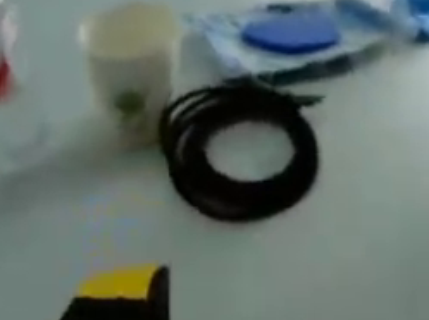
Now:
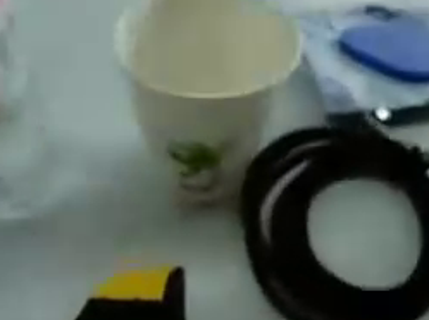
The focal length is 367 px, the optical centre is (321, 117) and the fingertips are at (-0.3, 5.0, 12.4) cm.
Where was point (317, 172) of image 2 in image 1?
[215, 116]
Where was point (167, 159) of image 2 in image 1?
[114, 110]
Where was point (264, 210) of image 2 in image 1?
[179, 145]
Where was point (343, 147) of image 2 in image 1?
[234, 99]
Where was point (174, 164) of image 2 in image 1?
[118, 112]
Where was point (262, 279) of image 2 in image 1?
[180, 188]
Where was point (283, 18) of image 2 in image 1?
[188, 20]
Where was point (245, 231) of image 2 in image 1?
[167, 159]
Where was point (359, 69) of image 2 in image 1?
[255, 51]
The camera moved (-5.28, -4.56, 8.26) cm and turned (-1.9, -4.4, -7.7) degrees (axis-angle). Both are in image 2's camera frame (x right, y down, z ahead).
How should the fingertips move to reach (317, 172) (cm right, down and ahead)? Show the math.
Same point in image 1: (215, 116)
Lens distortion: small
Corrected for the turn = (215, 116) rotated by (1.9, 4.4, 7.7) degrees = (247, 92)
Shift in y = 92 - 172 = -80 px
Pixels from centre = 92 - 117 = -25 px
Depth = (focal length * move down - pixels from centre * move ahead) / shift = (367 * (-4.56) - (-25) * 8.26) / (-80) = (-1673.52 - (-206.5)) / (-80) = -1467.02 / (-80) = 18.3 cm
Right of the camera = (x - centre x) * depth / focal length = (317 - 321) * 18.3 / 367 = -0.2 cm
Down from the camera = (y - centre y) * depth / focal length = (172 - 117) * 18.3 / 367 = 2.7 cm
From the fingertips = (right, down, depth) - fingertips = (-0.2, 2.7, 18.3) - (-0.3, 5.0, 12.4) = (0.1, -2.3, 5.9) cm
Between the fingers? no
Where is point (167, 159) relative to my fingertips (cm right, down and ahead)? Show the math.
Same point in image 1: (114, 110)
Lens distortion: too large to triangulate
Depth by eye: about 13.4 cm
Right of the camera: about -6.0 cm
Down from the camera: about 1.6 cm
From the fingertips = (right, down, depth) - fingertips = (-6.0, 1.6, 13.4) - (-0.3, 5.0, 12.4) = (-5.7, -3.4, 1.0) cm
Between the fingers? no
